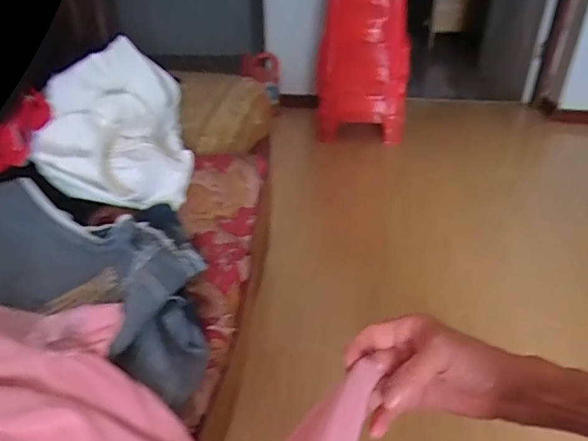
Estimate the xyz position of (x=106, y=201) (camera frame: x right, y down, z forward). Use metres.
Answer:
(-0.241, -0.024, 0.587)

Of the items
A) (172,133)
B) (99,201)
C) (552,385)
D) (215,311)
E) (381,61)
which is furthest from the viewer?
(381,61)

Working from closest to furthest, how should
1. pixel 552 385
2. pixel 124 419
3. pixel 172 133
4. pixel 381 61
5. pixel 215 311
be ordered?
pixel 552 385 < pixel 124 419 < pixel 215 311 < pixel 172 133 < pixel 381 61

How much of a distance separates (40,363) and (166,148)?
13.32 inches

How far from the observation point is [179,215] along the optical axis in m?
0.602

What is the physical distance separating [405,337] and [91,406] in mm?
254

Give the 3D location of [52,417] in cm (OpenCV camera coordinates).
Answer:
(-18.1, 14.7, 34.3)

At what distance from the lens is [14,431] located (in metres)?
0.330

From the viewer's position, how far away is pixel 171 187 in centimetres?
59.3

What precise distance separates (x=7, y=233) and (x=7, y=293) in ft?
0.263

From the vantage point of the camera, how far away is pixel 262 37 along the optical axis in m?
2.357

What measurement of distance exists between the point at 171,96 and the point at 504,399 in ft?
1.876

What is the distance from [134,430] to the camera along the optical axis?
373 millimetres

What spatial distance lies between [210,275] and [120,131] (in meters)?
0.270

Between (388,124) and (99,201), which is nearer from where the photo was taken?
(99,201)

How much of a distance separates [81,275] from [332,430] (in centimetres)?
30.2

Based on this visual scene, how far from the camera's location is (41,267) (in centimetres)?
48.3

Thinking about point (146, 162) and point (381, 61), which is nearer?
point (146, 162)

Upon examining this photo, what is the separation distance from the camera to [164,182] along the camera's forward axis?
0.593m

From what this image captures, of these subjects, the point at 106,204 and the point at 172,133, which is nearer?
the point at 106,204

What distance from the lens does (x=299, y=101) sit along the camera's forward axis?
110.87 inches

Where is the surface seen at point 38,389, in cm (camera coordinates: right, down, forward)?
(-19.8, 13.1, 35.5)

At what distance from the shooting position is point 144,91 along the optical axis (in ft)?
2.179
